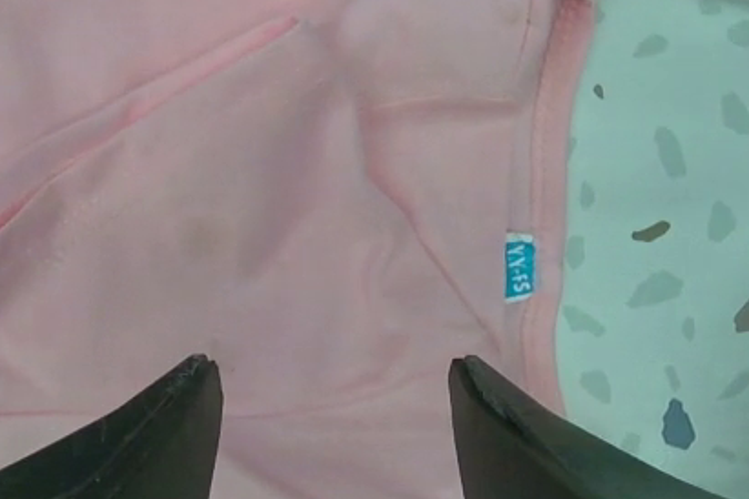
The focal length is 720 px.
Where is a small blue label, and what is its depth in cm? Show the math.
Location: (520, 266)
Edges: (519, 234), (519, 299)
Size in pixels = 299 - 234 = 65 px
Real size: about 2.4 cm
Depth = focal length * real size / size in pixels = 720 * 2.4 / 65 = 26.6 cm
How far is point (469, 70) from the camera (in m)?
0.24
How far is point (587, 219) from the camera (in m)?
0.25
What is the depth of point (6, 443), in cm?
25.2
